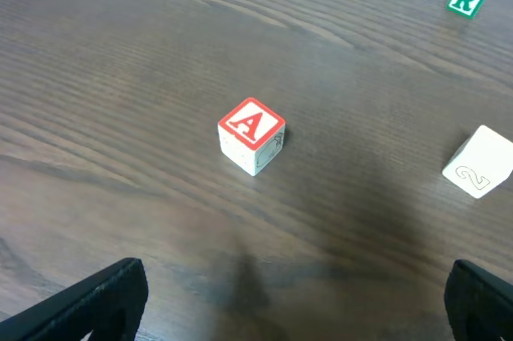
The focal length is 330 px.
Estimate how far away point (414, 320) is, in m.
0.178
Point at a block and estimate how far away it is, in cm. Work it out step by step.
Pixel: (480, 166)
Endpoints: (464, 189), (502, 137)
Size in the image = √((502 − 464)² + (189 − 137)²) = 64 px
True size ≈ 4.1 cm
Depth = focal length × true size ÷ size in the image = 330 × 4.1 ÷ 64 = 21.1 cm
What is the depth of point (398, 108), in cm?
25.6
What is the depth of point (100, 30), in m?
0.266
